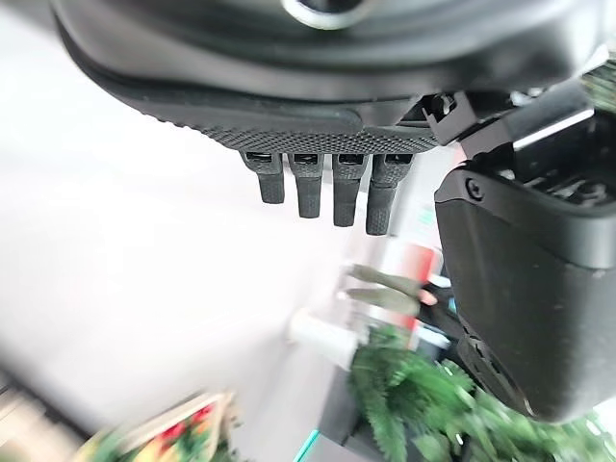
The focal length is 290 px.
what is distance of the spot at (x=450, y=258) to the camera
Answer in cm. approximately 8.4 centimetres
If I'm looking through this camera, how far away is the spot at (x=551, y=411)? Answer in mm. approximately 75 millimetres
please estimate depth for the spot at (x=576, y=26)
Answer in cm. approximately 3.8 centimetres
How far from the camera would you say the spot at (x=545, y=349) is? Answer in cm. approximately 6.7 centimetres
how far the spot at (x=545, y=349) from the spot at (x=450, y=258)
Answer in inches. approximately 1.2 inches
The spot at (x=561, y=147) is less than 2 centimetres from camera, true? nope
